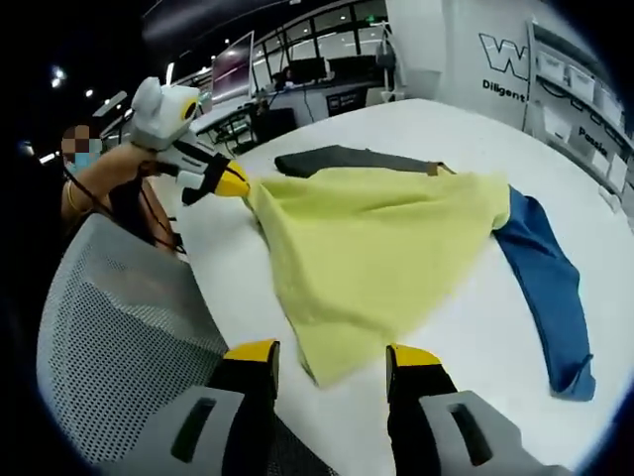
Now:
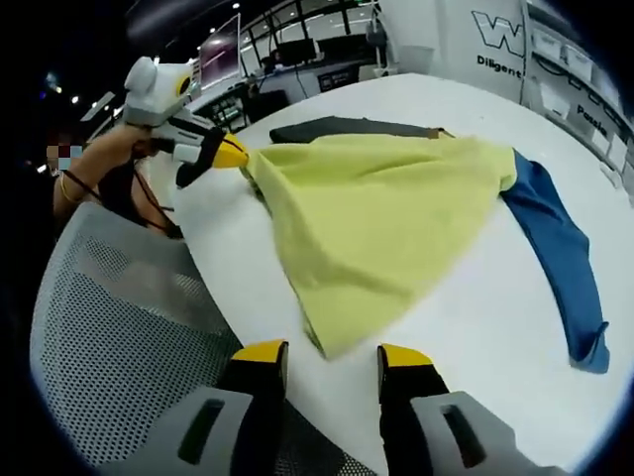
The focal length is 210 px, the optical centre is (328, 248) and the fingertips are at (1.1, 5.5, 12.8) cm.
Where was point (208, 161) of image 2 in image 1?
[211, 188]
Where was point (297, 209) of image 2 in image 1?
[294, 245]
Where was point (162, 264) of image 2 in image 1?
[167, 282]
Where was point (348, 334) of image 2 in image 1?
[339, 366]
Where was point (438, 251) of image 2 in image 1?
[426, 291]
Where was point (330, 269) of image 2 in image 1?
[323, 306]
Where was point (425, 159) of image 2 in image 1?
[423, 198]
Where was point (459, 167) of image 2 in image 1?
[454, 206]
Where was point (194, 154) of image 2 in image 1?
[197, 181]
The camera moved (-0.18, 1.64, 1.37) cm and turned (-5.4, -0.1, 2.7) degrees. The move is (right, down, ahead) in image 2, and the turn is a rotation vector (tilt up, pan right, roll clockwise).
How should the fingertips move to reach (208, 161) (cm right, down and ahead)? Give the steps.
Match in image 1: (211, 188)
Lens distortion: too large to triangulate
Estimated depth: about 19.4 cm
Right of the camera: about -13.5 cm
Down from the camera: about -9.9 cm
Offset = (right, down, depth) - fingertips = (-13.5, -9.9, 19.4) - (1.1, 5.5, 12.8) = (-14.6, -15.4, 6.6) cm
Is that point where the fingertips would close? no
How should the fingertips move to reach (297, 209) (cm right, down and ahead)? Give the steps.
Match in image 1: (294, 245)
Lens distortion: small
Without the rotation = (294, 245) rotated by (5.4, 0.1, -2.7) degrees = (294, 227)
Shift in y = 227 - 209 = 18 px
Pixels from centre = 227 - 248 = -21 px
Depth = (focal length * move down - pixels from centre * move ahead) / shift = (210 * 1.64 - (-21) * 1.37) / 18 = (344.4 - (-28.77)) / 18 = 373.17 / 18 = 20.7 cm
Right of the camera = (x - centre x) * depth / focal length = (297 - 328) * 20.7 / 210 = -3.1 cm
Down from the camera = (y - centre y) * depth / focal length = (209 - 248) * 20.7 / 210 = -3.8 cm
Offset = (right, down, depth) - fingertips = (-3.1, -3.8, 20.7) - (1.1, 5.5, 12.8) = (-4.2, -9.3, 7.9) cm
Is that point where the fingertips would close? no
